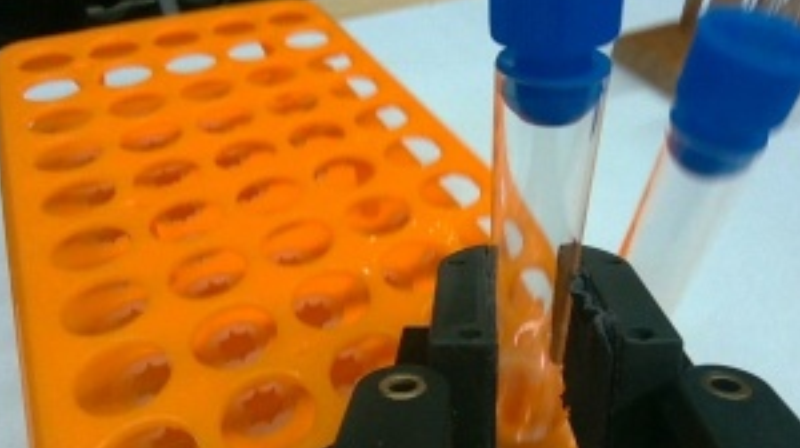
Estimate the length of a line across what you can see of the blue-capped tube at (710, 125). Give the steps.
Actual size ≈ 3.8 cm
Edge pixels: (629, 263), (774, 17)
Size in pixels = √((774 - 629)² + (263 - 17)²) = 286 px
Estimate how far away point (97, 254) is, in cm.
14.4
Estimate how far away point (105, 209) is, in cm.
15.4
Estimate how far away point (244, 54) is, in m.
0.23
